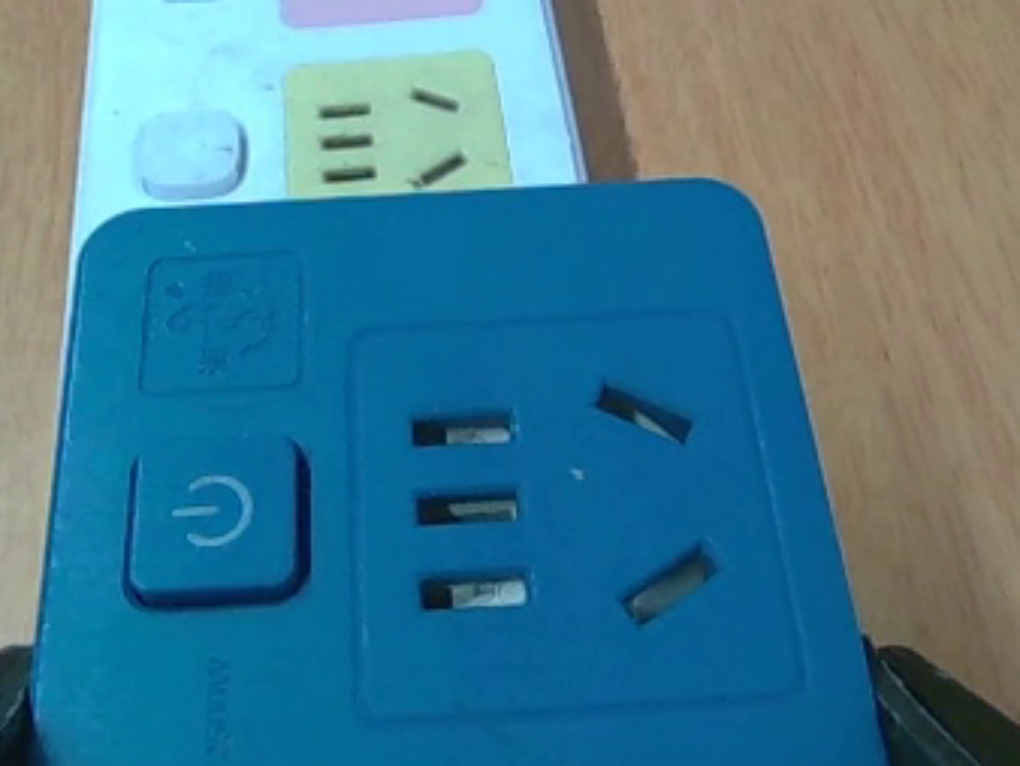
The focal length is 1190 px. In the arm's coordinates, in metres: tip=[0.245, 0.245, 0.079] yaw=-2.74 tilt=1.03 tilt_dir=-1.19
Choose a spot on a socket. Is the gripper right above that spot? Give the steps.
Socket: pixel (378, 125)
Spot straight below the gripper: (454, 716)
Error right in the image ≈ -0.010 m
Error up in the image ≈ 0.100 m
Image right, in the arm's axes = (cos(yaw), sin(yaw)) = (cos(-2.74), sin(-2.74)) = (-0.920, -0.391)
Image up, in the arm's axes = (-sin(yaw), cos(yaw)) = (0.391, -0.920)
Move = error right × image right + error up × image up = -0.010 × (-0.920, -0.391) + 0.100 × (0.391, -0.920) = (0.048, -0.088) m
New position = tip + move = (0.245, 0.245) + (0.048, -0.088) = (0.293, 0.157) m
Length of the move = √(0.048² + (-0.088)²) = 0.100 m
Lined up (within 0.02 m)? 0.100 ≥ 0.02, so no
